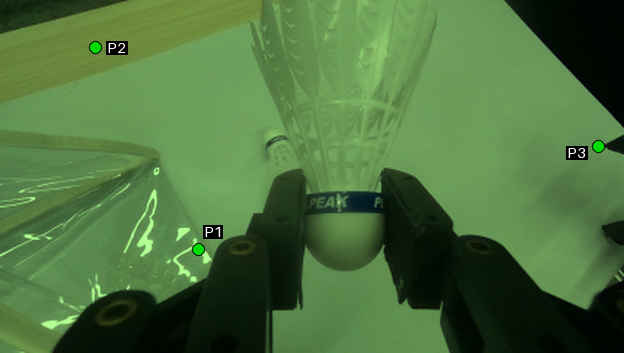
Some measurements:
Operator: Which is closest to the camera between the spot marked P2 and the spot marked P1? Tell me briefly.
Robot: The spot marked P1 is nearer.
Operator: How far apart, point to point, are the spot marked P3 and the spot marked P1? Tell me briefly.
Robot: About 54.5 cm, straight-line.
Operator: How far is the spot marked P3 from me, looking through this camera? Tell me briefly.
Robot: Roughly 44.8 cm from the viewpoint.
